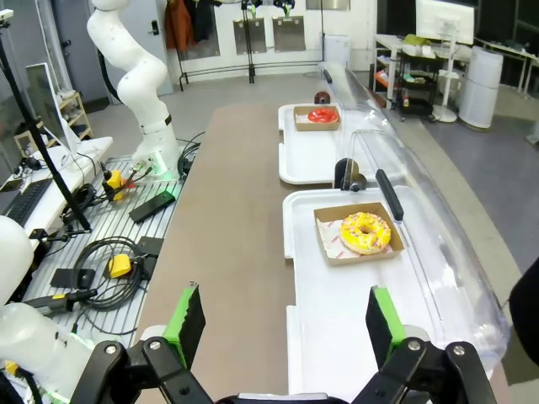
- What's the minimum gripper opening that fits around the yellow donut seen at 365,233?
- Around 9.3 centimeters
- Measure the straight-line distance from the box seen at 326,215 to the yellow donut seen at 365,233.
- Around 9.1 centimeters
- Quick one: depth of the yellow donut seen at 365,233?
- Around 54.5 centimeters
